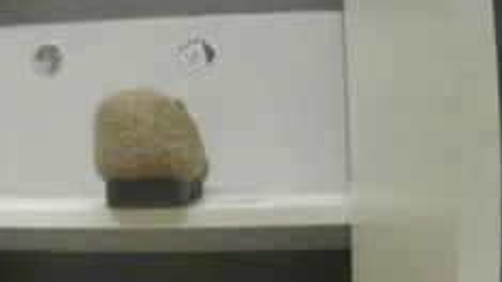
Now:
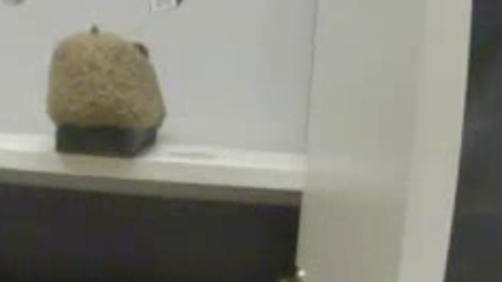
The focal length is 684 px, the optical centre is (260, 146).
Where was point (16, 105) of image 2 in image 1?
[62, 171]
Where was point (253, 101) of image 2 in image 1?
[293, 147]
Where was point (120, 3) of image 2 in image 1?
[153, 66]
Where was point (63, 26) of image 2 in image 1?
[101, 90]
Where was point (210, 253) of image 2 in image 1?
out of view
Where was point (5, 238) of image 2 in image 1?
out of view
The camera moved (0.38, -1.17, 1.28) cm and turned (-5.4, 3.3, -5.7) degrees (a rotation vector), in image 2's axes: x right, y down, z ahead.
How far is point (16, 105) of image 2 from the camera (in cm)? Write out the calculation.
Same point in image 1: (62, 171)
Lens distortion: too large to triangulate
Depth by eye ≈ 73.0 cm
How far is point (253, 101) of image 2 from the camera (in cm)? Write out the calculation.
Same point in image 1: (293, 147)
Lens distortion: too large to triangulate
Depth by eye ≈ 72.8 cm
